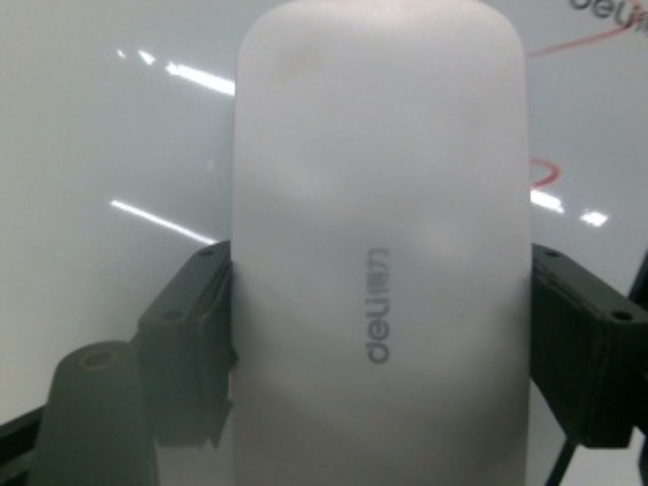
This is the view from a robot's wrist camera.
### Depth to the white board eraser located at (x=381, y=252), please.
0.085 m.

### What distance separates pixel (x=533, y=241) from the camera?
0.114 m.

### How far is the white board eraser located at (x=381, y=252) located from pixel (x=474, y=262)?
0.018 m.

### What's the distance to pixel (x=478, y=436) from the camera position?
0.085 m.

### How far is pixel (x=561, y=67) to pixel (x=403, y=304)?
0.077 m.

